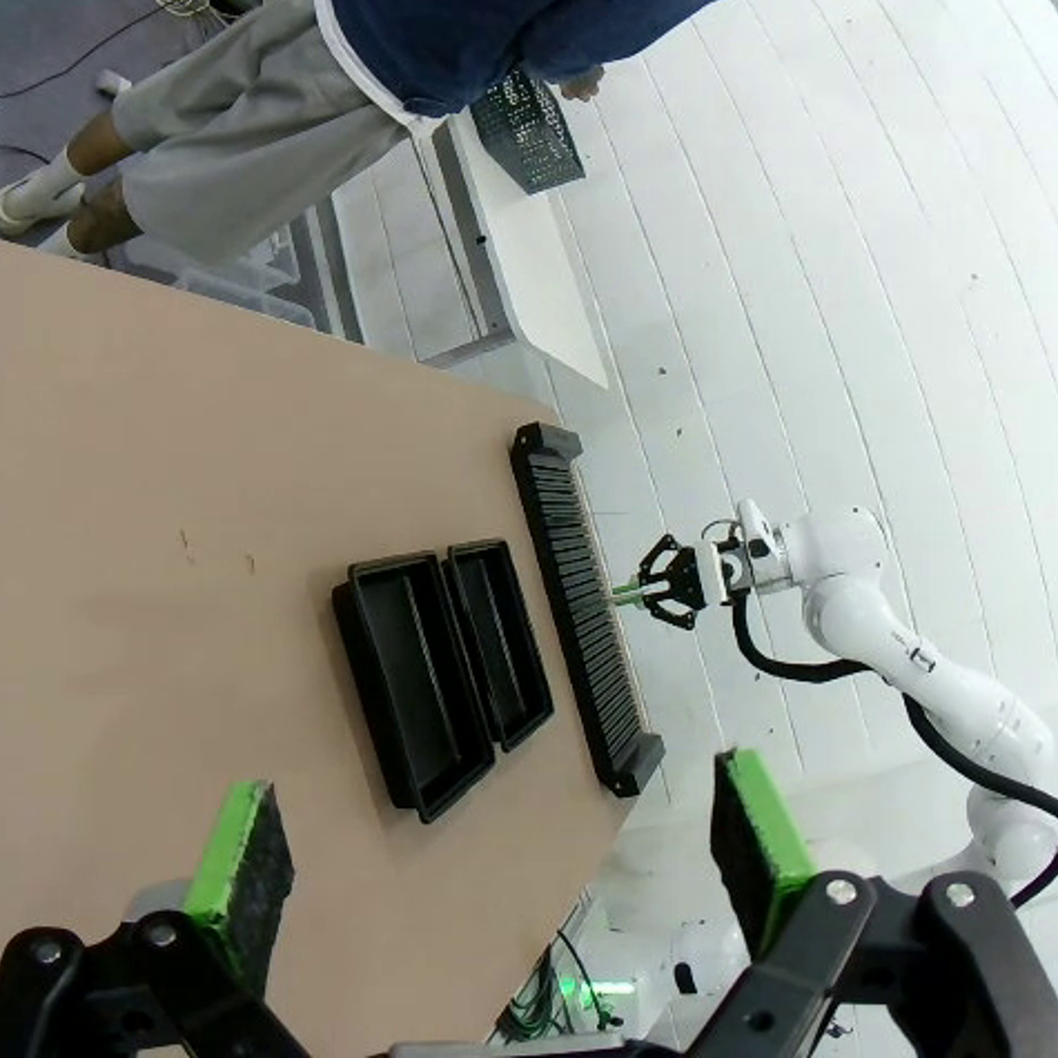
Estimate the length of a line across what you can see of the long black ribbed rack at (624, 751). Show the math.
Real span ≈ 48.0 cm
Edge pixels: (537, 423), (638, 792)
Apparent span = sqrt((638 - 537)^2 + (792 - 423)^2) = 383 px
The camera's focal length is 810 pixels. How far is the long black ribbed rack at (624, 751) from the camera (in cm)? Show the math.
Depth = focal length * real span / apparent span = 810 * 48.0 / 383 = 101.5 cm
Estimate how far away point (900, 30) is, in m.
1.776
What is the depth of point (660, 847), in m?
2.116
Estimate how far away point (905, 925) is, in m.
0.090
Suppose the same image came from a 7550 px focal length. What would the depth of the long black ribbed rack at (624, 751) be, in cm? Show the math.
Depth = focal length * real span / apparent span = 7550 * 48.0 / 383 = 946.2 cm
